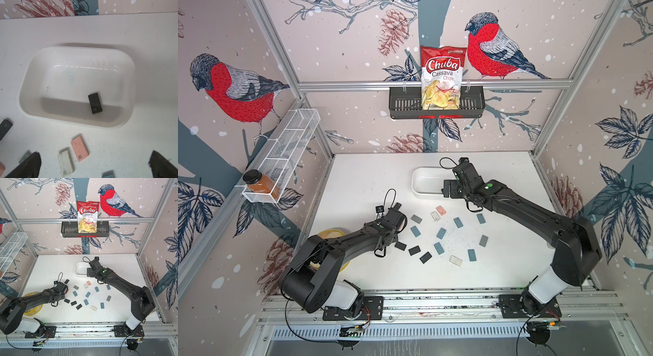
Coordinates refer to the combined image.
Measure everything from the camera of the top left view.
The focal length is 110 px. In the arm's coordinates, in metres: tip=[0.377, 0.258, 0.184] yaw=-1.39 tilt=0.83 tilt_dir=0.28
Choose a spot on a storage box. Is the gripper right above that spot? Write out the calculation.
Storage box: pixel (30, 77)
Where the gripper would land: (103, 145)
Offset right in the picture ≈ -0.171 m
Offset up in the picture ≈ 0.141 m
Picture right, in the arm's axes = (cos(yaw), sin(yaw)) = (cos(-1.39), sin(-1.39)) = (0.180, -0.984)
Picture up, in the arm's axes = (-sin(yaw), cos(yaw)) = (0.984, 0.180)
Move = offset right × picture right + offset up × picture up = -0.171 × (0.180, -0.984) + 0.141 × (0.984, 0.180) = (0.108, 0.194) m
Target = tip + move = (0.377, 0.258) + (0.108, 0.194) = (0.485, 0.452) m
Length of the move = √(0.108² + 0.194²) = 0.222 m
Lined up (within 0.02 m)? 0.222 ≥ 0.02, so no
